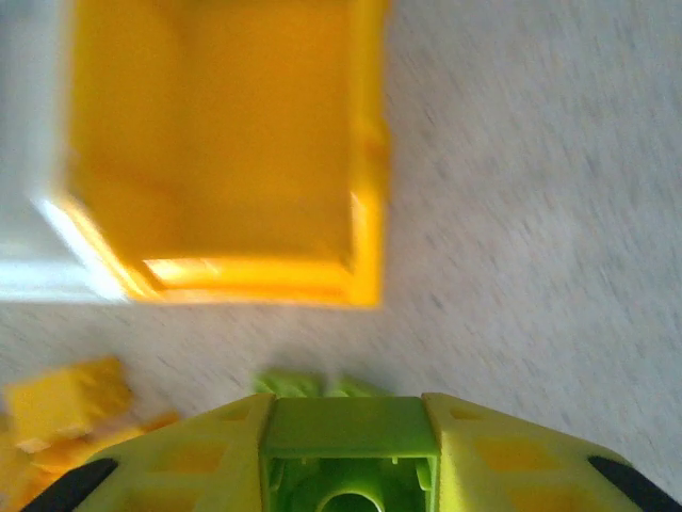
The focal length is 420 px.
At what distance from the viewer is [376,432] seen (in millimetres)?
76

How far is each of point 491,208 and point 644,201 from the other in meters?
0.073

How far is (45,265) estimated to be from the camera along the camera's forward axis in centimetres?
19.2

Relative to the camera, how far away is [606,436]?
0.651ft

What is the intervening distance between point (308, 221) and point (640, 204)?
0.543 ft

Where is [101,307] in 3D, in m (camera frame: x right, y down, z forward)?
(-0.137, 0.027, 0.235)

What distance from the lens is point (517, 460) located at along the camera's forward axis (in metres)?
0.070

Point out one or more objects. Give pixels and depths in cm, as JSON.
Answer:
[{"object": "yellow bin", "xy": [368, 213], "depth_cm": 14.7}, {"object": "lime green lego", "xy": [348, 429], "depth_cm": 7.7}]

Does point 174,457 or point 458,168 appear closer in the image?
point 174,457

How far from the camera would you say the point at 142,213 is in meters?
0.189

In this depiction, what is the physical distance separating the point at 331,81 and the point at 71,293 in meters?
0.170

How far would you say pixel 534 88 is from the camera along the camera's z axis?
212mm

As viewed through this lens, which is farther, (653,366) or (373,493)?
(653,366)

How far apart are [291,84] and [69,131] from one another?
0.112 metres

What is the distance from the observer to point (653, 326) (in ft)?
0.652

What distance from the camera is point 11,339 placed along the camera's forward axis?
24.1cm

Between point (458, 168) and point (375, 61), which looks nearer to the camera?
point (375, 61)

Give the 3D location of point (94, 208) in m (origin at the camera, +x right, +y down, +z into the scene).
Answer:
(-0.096, -0.020, 0.160)
